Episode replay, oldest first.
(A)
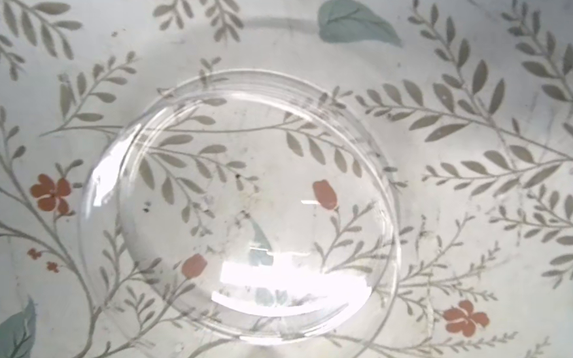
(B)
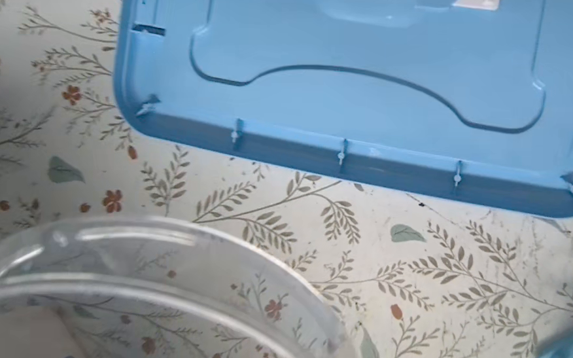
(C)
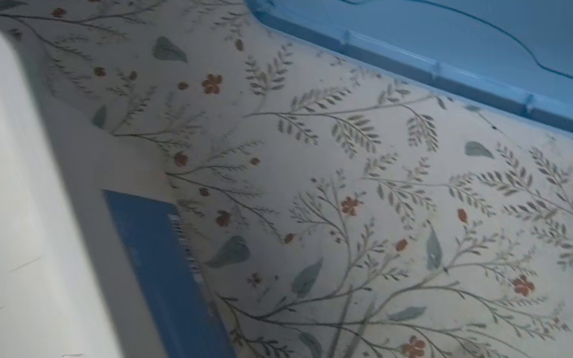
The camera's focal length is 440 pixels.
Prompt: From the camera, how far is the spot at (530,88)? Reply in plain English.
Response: Its depth is about 30.7 cm.

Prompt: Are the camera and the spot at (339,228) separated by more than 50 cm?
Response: No.

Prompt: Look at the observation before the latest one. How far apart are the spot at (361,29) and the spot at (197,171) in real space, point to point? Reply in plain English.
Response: roughly 14.8 cm

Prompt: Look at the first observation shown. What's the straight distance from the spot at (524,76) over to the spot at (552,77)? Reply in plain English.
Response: About 0.8 cm.

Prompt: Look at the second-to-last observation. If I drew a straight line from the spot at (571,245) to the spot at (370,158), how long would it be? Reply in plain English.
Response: Close to 13.6 cm.

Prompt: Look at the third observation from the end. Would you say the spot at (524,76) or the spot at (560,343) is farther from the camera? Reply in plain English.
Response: The spot at (560,343) is the farther one.

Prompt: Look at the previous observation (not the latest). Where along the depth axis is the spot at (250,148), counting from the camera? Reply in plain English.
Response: 30.8 cm.

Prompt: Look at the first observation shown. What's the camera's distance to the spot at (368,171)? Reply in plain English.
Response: It's 13.1 cm away.

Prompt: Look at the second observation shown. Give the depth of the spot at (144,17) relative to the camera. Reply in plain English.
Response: About 32.8 cm.

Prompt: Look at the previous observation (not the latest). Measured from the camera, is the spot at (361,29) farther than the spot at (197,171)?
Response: No.

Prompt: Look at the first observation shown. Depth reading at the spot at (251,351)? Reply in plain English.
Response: I'd estimate 16.5 cm.

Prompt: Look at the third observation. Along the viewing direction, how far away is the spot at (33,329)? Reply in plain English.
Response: Maybe 37.1 cm.

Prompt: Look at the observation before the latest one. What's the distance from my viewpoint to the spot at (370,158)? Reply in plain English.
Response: Looks like 28.4 cm.

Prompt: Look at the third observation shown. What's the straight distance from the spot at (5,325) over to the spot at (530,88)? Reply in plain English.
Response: My estimate is 42.9 cm.

